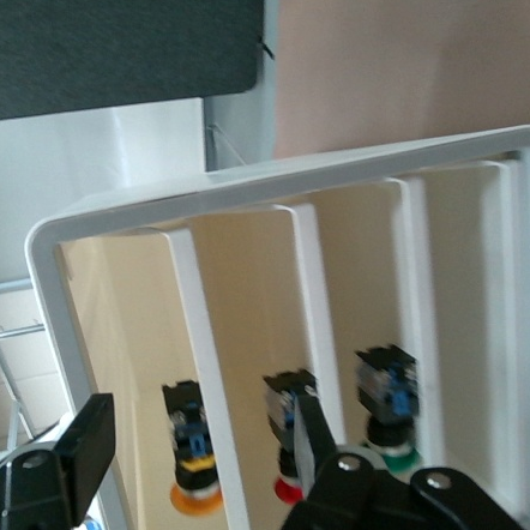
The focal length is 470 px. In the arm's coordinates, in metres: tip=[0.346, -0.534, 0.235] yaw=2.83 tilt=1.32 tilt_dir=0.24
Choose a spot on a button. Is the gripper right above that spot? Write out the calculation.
Button: pixel (192, 493)
Going straight down, the gripper lands: right of the picture
Error right in the picture ≈ -0.057 m
Error up in the picture ≈ -0.146 m
Picture right, in the arm's axes = (cos(yaw), sin(yaw)) = (cos(2.83), sin(2.83)) = (-0.952, 0.307)
Picture up, in the arm's axes = (-sin(yaw), cos(yaw)) = (-0.307, -0.952)
Move = error right × picture right + error up × picture up = -0.057 × (-0.952, 0.307) + (-0.146) × (-0.307, -0.952) = (0.099, 0.121) m
New position = tip + move = (0.346, -0.534) + (0.099, 0.121) = (0.445, -0.413) m
Length of the move = √(0.099² + 0.121²) = 0.156 m
Lined up (within 0.02 m)? 0.156 ≥ 0.02, so no
